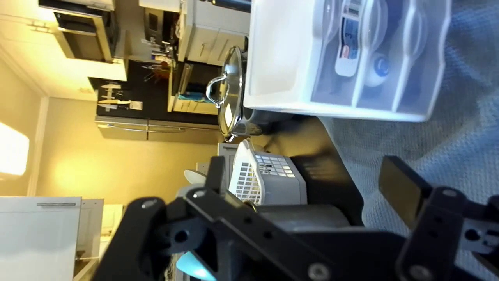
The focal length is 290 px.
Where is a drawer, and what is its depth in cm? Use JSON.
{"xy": [205, 34], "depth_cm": 184.6}
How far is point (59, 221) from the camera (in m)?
1.289
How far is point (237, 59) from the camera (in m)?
0.738
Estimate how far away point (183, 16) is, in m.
1.904
